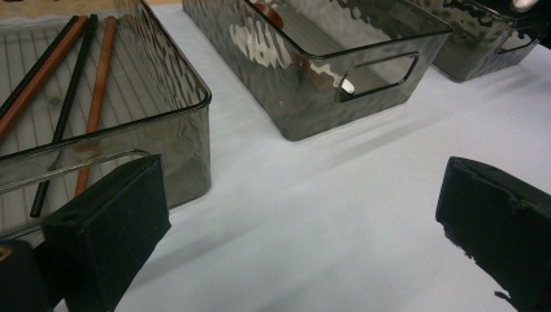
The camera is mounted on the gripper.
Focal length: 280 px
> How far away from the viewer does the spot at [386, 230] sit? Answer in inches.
7.4 inches.
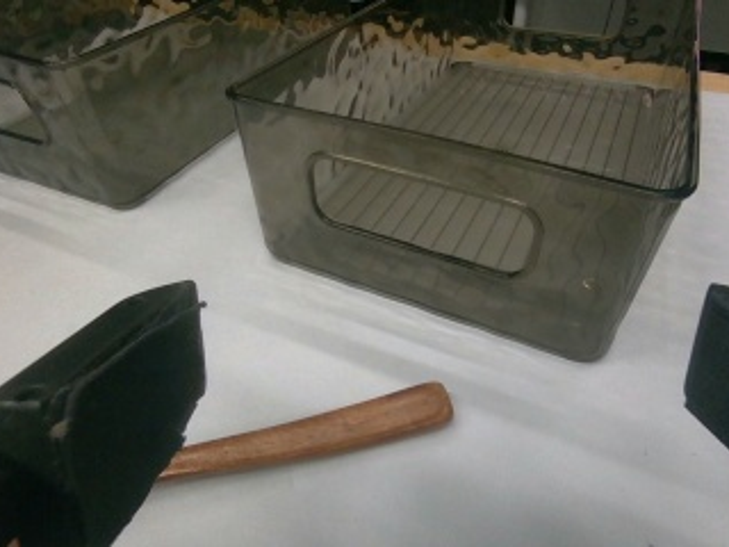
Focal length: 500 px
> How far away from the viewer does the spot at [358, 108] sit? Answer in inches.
10.6 inches.
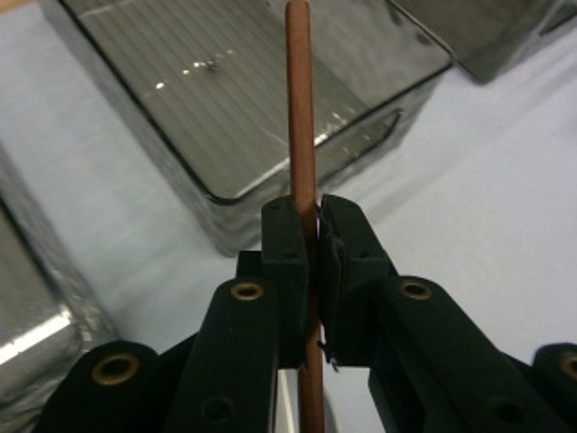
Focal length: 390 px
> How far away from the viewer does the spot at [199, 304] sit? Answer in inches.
8.6 inches.
